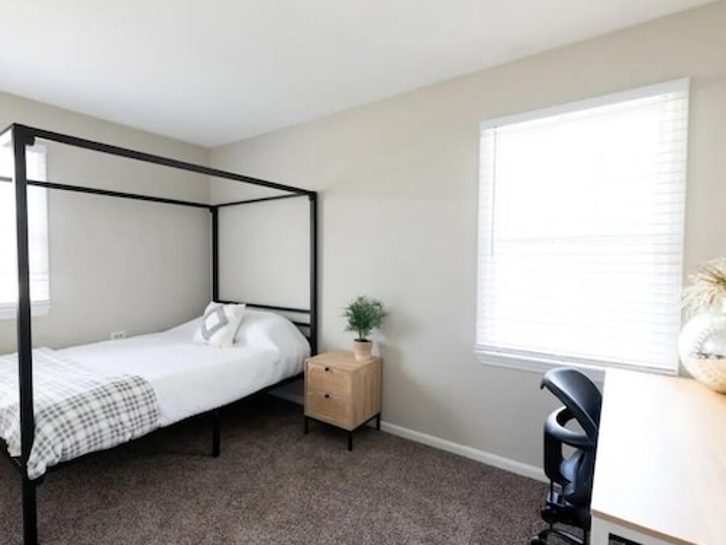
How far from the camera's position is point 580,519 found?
1296mm

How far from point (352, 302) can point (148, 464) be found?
5.30 feet

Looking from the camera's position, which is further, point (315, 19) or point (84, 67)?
point (84, 67)

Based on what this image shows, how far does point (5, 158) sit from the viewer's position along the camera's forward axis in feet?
7.41

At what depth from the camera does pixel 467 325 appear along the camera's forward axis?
7.64 feet

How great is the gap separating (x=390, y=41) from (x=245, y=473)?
92.6 inches

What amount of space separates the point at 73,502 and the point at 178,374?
0.73 metres

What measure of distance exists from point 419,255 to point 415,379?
0.81m

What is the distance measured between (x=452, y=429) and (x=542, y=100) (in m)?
1.92

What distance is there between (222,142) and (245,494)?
291cm

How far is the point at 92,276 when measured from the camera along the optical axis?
2757 millimetres

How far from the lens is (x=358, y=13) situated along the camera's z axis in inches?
59.4

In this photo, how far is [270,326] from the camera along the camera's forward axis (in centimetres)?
279

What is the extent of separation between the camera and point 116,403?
1.73 m

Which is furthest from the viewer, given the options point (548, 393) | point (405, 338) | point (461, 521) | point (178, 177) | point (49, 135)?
point (178, 177)

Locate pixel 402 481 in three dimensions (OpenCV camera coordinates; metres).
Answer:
(0.20, 1.13, 2.08)

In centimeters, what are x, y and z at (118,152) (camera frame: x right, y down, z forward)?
(-112, -54, 164)

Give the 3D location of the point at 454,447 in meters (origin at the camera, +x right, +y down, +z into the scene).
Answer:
(0.55, 1.08, 2.41)

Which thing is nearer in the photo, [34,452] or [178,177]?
[34,452]

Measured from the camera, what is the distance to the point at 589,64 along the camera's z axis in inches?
71.6

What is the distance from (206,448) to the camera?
7.59 ft

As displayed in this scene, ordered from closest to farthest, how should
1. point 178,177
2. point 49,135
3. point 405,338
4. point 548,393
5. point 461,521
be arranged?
point 49,135 < point 461,521 < point 548,393 < point 405,338 < point 178,177

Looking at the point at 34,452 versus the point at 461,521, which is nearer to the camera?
the point at 34,452
